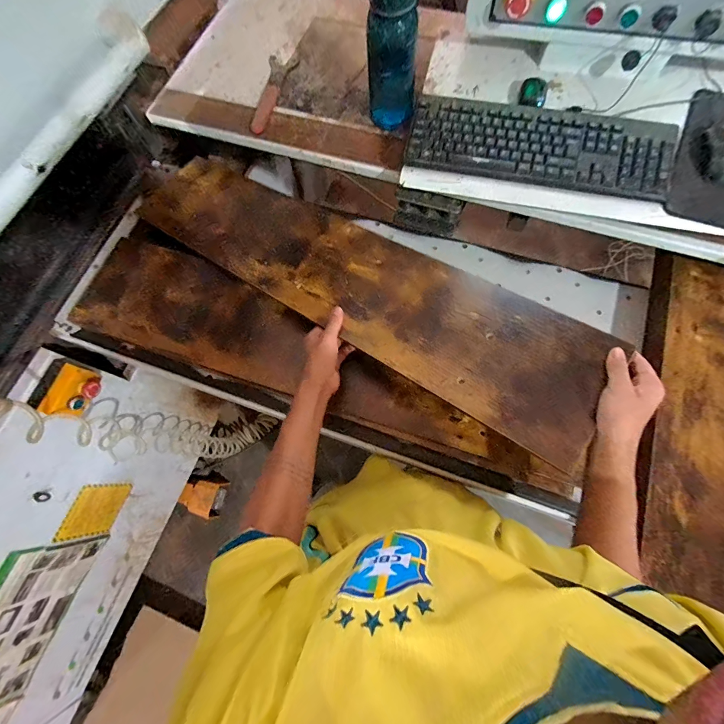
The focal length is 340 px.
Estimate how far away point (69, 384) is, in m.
0.70
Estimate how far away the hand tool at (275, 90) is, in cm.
74.3
